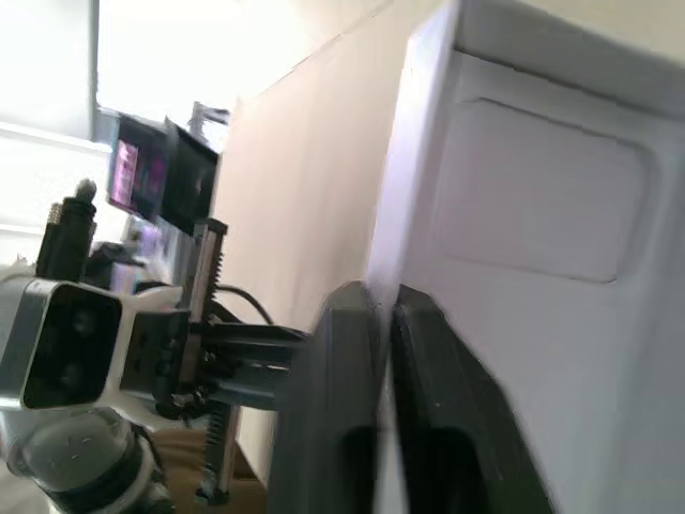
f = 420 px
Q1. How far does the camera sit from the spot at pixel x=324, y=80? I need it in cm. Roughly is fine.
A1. 40

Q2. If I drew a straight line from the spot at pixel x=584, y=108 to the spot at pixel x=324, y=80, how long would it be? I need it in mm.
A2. 330

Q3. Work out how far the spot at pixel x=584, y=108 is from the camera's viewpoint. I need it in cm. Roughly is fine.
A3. 11

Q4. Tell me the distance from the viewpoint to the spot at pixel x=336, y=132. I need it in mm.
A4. 371

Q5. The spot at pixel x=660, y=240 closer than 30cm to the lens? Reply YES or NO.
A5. YES

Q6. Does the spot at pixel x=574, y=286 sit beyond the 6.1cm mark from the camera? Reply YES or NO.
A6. YES

